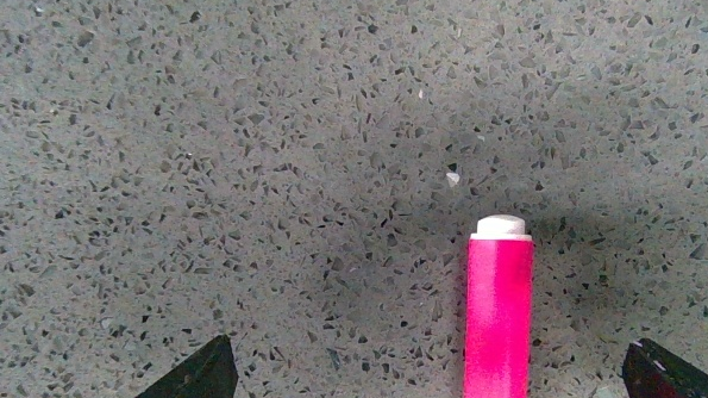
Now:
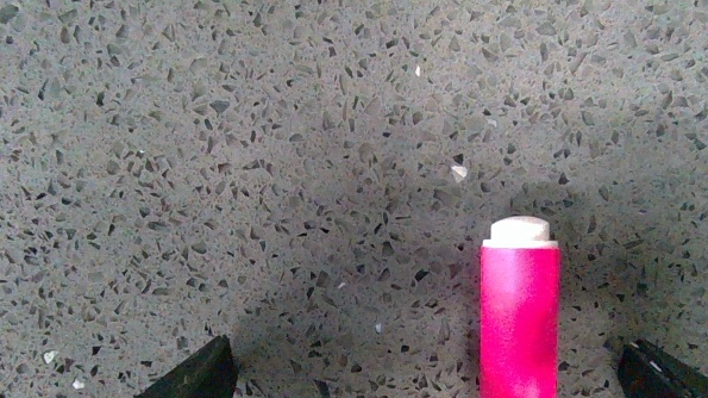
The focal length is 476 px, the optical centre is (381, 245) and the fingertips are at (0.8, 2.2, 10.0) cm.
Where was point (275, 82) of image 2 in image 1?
[302, 100]
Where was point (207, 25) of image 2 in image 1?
[248, 52]
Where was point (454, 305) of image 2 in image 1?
[446, 288]
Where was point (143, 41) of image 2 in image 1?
[195, 63]
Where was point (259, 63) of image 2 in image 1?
[290, 84]
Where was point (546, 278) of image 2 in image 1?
[521, 264]
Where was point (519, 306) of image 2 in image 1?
[498, 288]
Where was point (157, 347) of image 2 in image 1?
[197, 317]
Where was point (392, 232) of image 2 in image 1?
[395, 226]
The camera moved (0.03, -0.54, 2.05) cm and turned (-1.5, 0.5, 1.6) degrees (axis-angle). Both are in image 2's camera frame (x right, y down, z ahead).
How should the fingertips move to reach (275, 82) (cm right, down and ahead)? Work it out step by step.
Same point in image 1: (302, 100)
Lens distortion: small
Corrected for the turn = (302, 100) rotated by (1.5, -0.5, -1.6) degrees = (293, 88)
Shift in x = 293 − 275 = 18 px
Pixels from centre = 293 − 381 = -88 px
Depth = (focal length × move right − pixels from centre × move ahead) ÷ shift = (476 × 0.03 − (-88) × 2.05) ÷ 18 = (14.28 − (-180.4)) ÷ 18 = 194.68 ÷ 18 = 10.8 cm
Right of the camera = (x − centre x) × depth ÷ focal length = (275 − 381) × 10.8 ÷ 476 = -2.4 cm
Down from the camera = (y − centre y) × depth ÷ focal length = (82 − 245) × 10.8 ÷ 476 = -3.7 cm
From the fingertips = (right, down, depth) − fingertips = (-2.4, -3.7, 10.8) − (0.8, 2.2, 10.0) = (-3.2, -5.9, 0.8) cm
Between the fingers? no
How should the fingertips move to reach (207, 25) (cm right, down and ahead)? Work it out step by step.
Same point in image 1: (248, 52)
Lens distortion: small
Corrected for the turn = (248, 52) rotated by (1.5, -0.5, -1.6) degrees = (236, 41)
Shift in x = 236 − 207 = 29 px
Pixels from centre = 236 − 381 = -145 px
Depth = (focal length × move right − pixels from centre × move ahead) ÷ shift = (476 × 0.03 − (-145) × 2.05) ÷ 29 = (14.28 − (-297.25)) ÷ 29 = 311.53 ÷ 29 = 10.7 cm
Right of the camera = (x − centre x) × depth ÷ focal length = (207 − 381) × 10.7 ÷ 476 = -3.9 cm
Down from the camera = (y − centre y) × depth ÷ focal length = (25 − 245) × 10.7 ÷ 476 = -4.9 cm
From the fingertips = (right, down, depth) − fingertips = (-3.9, -4.9, 10.7) − (0.8, 2.2, 10.0) = (-4.7, -7.1, 0.7) cm
Between the fingers? no
